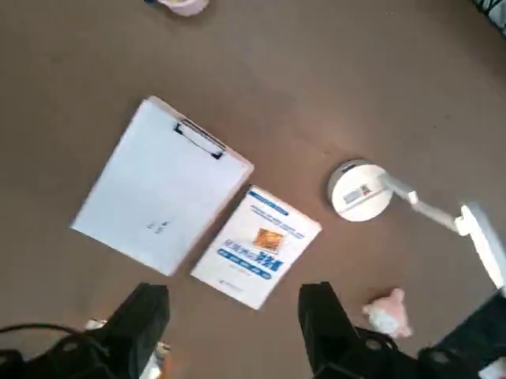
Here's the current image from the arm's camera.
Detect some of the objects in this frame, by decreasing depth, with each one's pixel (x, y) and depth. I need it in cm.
- pink plush toy: [387, 315], 66.8 cm
- white book: [265, 235], 62.3 cm
- white desk lamp: [359, 189], 57.6 cm
- clipboard with white paper: [167, 178], 57.1 cm

